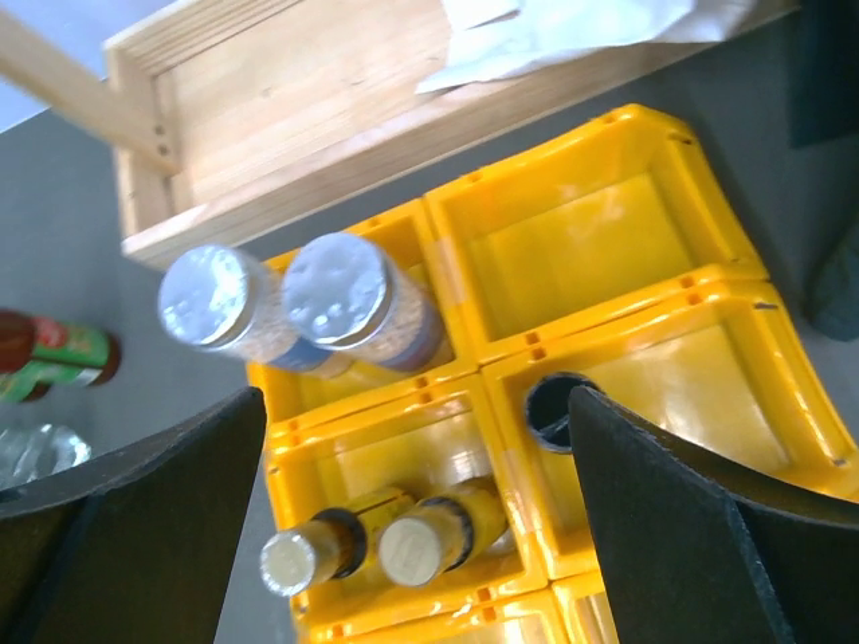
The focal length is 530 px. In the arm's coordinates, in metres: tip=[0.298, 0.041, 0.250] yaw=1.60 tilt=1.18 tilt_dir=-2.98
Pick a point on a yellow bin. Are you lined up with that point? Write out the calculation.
Yellow bin: at (607, 220)
Going straight down, the gripper lands at: (503, 437)
Gap right in the picture ≈ 0.071 m
Gap up in the picture ≈ 0.157 m
Picture right, in the arm's axes = (cos(yaw), sin(yaw)) = (cos(1.60), sin(1.60)) = (-0.029, 1.000)
Picture up, in the arm's axes = (-sin(yaw), cos(yaw)) = (-1.000, -0.029)
Move = gap right × picture right + gap up × picture up = 0.071 × (-0.029, 1.000) + 0.157 × (-1.000, -0.029) = (-0.159, 0.066) m
New position = tip + move = (0.298, 0.041) + (-0.159, 0.066) = (0.139, 0.107) m
Length of the move = √((-0.159)² + 0.066²) = 0.172 m
Lined up (within 0.02 m)? 0.172 ≥ 0.02, so no
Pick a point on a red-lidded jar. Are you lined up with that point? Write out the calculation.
Red-lidded jar: at (43, 349)
Going straight down, the gripper lands at: (503, 437)
Gap right in the picture ≈ -0.359 m
Gap up in the picture ≈ 0.074 m
Picture right, in the arm's axes = (cos(yaw), sin(yaw)) = (cos(1.60), sin(1.60)) = (-0.029, 1.000)
Picture up, in the arm's axes = (-sin(yaw), cos(yaw)) = (-1.000, -0.029)
Move = gap right × picture right + gap up × picture up = -0.359 × (-0.029, 1.000) + 0.074 × (-1.000, -0.029) = (-0.064, -0.361) m
New position = tip + move = (0.298, 0.041) + (-0.064, -0.361) = (0.234, -0.320) m
Length of the move = √((-0.064)² + (-0.361)²) = 0.367 m
Lined up (within 0.02 m)? 0.367 ≥ 0.02, so no
